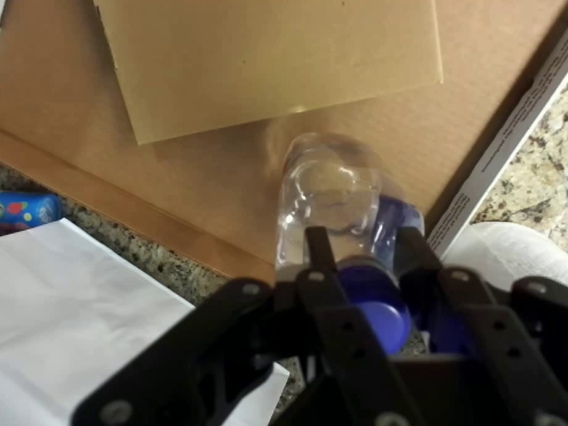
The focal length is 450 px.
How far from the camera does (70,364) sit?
26.4 centimetres

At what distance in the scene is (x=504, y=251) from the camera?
31.7 centimetres

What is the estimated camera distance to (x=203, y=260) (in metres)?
0.369

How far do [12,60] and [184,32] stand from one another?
0.163 meters

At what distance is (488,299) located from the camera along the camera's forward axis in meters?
0.118

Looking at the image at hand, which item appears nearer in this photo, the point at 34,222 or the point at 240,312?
the point at 240,312

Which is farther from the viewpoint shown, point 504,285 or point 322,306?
point 504,285

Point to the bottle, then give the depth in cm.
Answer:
(337, 204), 19.4 cm

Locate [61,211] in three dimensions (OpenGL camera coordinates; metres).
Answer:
(-0.202, 0.002, -0.411)

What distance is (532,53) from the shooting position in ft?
1.098

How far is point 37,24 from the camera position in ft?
1.187

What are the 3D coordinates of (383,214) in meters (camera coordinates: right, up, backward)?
(0.041, -0.001, -0.188)

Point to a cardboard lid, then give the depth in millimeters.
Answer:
(182, 197), 392 millimeters

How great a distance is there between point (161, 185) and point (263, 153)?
0.309ft

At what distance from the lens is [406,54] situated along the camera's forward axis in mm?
285

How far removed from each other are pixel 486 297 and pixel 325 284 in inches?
1.67

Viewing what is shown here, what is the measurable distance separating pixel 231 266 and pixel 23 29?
0.832 ft

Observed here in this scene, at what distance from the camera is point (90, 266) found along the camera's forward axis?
1.142 ft

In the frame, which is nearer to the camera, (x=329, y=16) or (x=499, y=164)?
(x=329, y=16)
